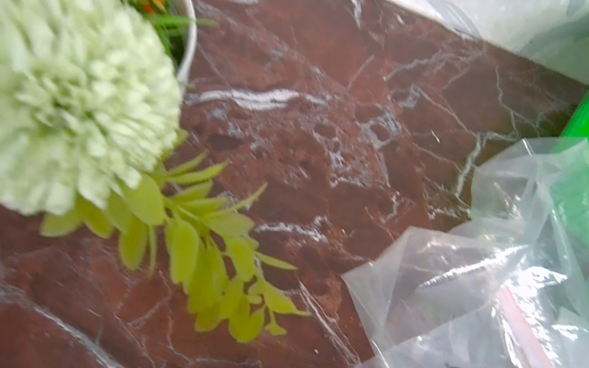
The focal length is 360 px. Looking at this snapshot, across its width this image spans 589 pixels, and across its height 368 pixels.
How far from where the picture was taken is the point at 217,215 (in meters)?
0.13

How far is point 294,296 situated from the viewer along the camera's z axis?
0.25 meters

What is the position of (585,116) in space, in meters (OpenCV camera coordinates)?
(0.256, -0.056, 0.341)

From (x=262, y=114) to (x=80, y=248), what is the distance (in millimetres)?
166

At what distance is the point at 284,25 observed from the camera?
1.147 feet

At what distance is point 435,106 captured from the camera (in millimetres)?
369

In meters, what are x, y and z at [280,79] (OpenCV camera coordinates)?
(-0.013, -0.088, 0.321)

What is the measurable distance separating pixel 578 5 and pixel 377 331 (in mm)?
426

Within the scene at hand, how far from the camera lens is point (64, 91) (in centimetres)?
8.2

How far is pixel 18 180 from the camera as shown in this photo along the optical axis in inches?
3.30

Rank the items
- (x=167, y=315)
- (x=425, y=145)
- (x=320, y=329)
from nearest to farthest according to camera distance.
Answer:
(x=167, y=315), (x=320, y=329), (x=425, y=145)

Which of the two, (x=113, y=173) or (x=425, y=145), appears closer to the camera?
(x=113, y=173)

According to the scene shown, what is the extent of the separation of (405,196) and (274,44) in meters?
0.18

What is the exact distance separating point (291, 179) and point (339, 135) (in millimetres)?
65

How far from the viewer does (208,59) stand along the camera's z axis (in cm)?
30.4

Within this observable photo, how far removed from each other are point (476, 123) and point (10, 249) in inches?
15.98

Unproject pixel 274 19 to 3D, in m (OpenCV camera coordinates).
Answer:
(-0.021, -0.150, 0.349)

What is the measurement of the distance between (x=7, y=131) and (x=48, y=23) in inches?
1.04

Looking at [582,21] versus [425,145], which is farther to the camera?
[582,21]

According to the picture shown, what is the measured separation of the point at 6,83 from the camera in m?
0.08

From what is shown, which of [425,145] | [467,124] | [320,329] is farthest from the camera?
[467,124]

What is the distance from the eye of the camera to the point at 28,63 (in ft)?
0.26
